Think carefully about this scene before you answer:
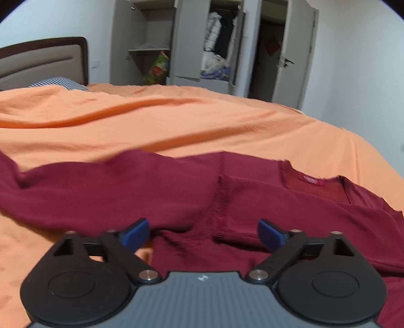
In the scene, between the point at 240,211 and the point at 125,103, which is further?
the point at 125,103

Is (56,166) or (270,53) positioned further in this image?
(270,53)

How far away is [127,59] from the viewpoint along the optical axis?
8.265 feet

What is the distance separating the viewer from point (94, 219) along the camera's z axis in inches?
6.40

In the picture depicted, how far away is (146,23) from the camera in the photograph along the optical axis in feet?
8.486

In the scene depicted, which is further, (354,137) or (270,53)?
(270,53)

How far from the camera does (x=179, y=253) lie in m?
0.154

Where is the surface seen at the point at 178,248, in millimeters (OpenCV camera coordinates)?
(-22, 77, 157)

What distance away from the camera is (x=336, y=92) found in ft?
6.436

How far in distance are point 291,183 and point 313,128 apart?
39.1cm

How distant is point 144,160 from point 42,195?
0.160 meters

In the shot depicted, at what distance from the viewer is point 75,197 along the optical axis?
0.192m

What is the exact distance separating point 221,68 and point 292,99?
1.042 metres

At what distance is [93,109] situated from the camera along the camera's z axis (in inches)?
17.24

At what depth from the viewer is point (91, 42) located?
165.9 centimetres

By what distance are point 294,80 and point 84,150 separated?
8.044 feet

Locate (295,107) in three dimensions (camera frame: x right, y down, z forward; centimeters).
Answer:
(135.1, -83.6, 241.1)
